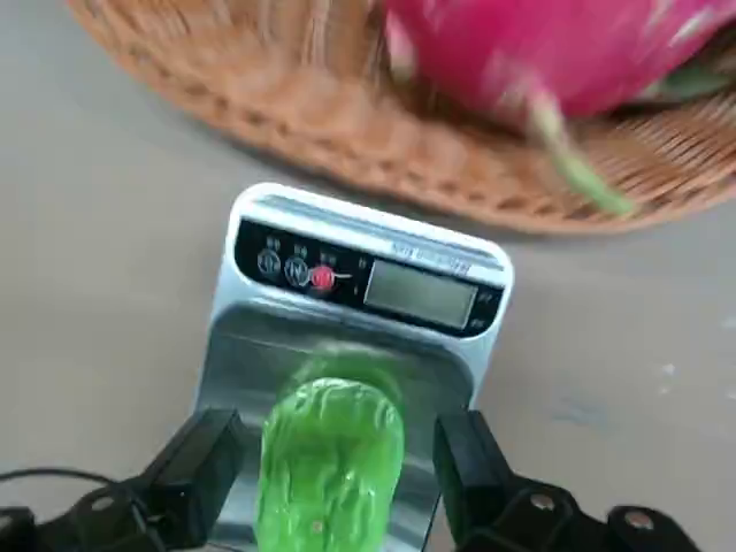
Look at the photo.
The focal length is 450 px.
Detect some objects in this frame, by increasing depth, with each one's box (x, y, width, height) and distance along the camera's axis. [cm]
1. pink dragon fruit: [383, 0, 353, 214], 13.5 cm
2. brown wicker basket: [69, 0, 667, 233], 21.2 cm
3. silver digital kitchen scale: [197, 184, 317, 368], 23.0 cm

